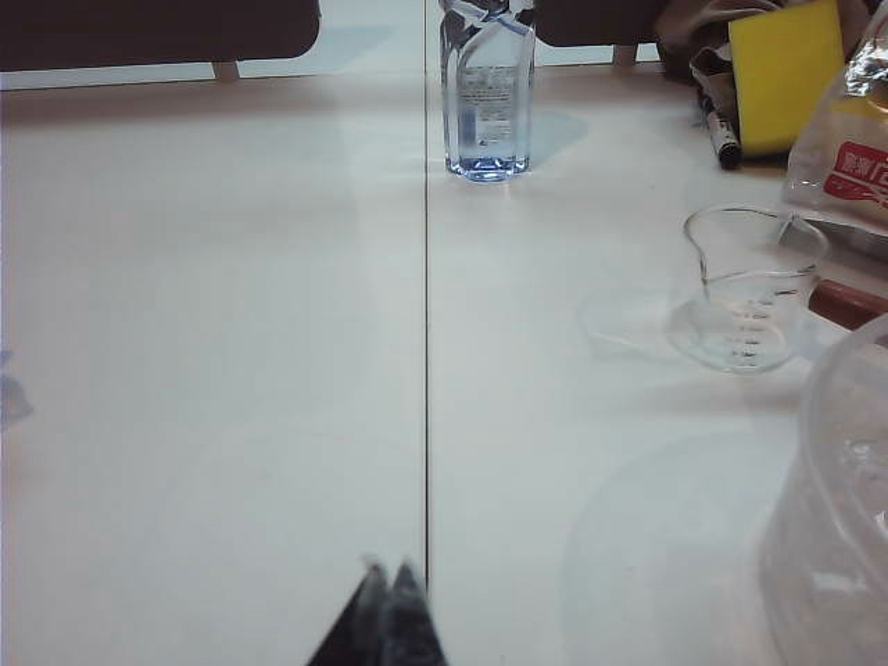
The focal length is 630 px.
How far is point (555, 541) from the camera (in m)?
0.22
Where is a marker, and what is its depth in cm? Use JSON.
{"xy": [723, 138], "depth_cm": 45.8}
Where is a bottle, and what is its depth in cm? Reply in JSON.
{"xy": [486, 40], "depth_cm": 39.3}
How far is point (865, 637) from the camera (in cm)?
16.6
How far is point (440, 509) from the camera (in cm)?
23.5
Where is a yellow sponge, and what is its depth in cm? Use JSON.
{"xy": [787, 56], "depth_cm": 43.6}
